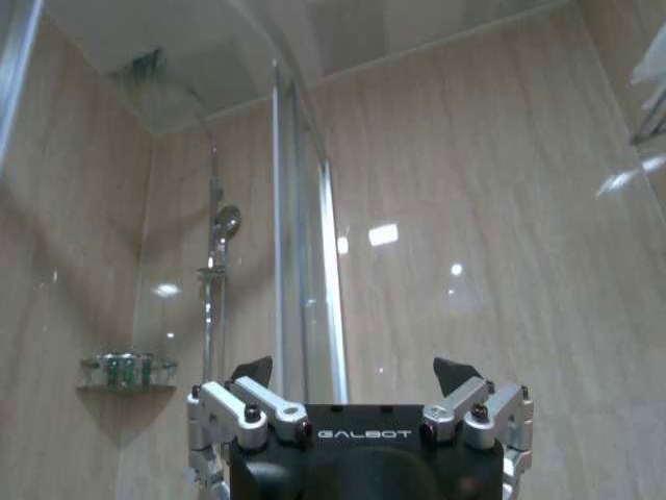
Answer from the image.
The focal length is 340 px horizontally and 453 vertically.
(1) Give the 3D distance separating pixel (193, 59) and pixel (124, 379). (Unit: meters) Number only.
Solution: 0.94
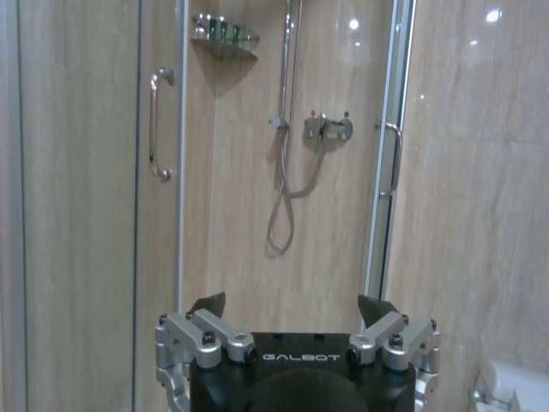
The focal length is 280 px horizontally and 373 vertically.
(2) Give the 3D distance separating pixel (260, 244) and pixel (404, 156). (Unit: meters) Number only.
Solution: 0.67
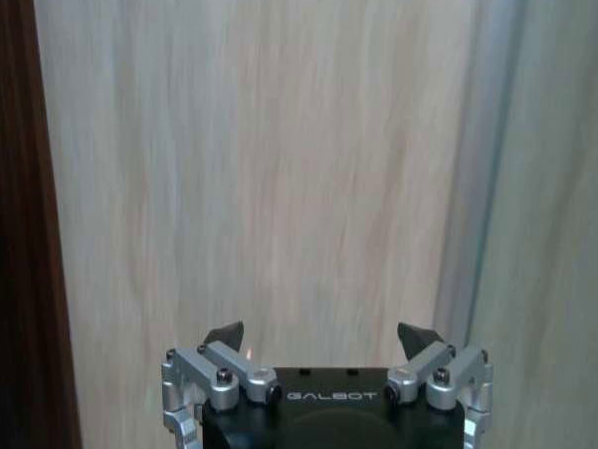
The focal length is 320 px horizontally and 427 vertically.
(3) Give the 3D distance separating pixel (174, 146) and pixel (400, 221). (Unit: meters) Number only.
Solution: 0.20
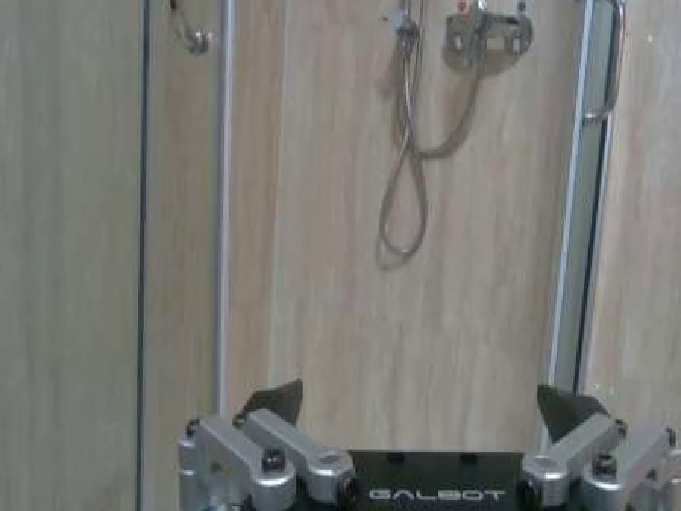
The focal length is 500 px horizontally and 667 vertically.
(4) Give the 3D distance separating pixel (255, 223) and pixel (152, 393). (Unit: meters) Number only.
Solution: 0.43
